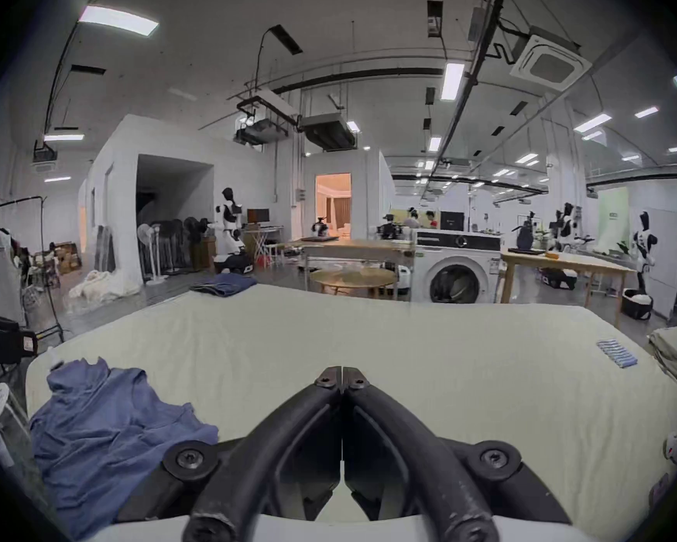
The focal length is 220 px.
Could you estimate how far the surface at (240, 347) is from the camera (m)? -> Approximately 0.534 meters.
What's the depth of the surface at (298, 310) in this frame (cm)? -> About 80.3 centimeters.
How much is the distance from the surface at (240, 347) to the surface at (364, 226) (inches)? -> Straight line: 240.4 inches.
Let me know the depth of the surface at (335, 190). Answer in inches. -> It's 267.8 inches away.
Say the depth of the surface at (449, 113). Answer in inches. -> Close to 239.5 inches.
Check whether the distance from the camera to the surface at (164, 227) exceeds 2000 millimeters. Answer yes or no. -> Yes.
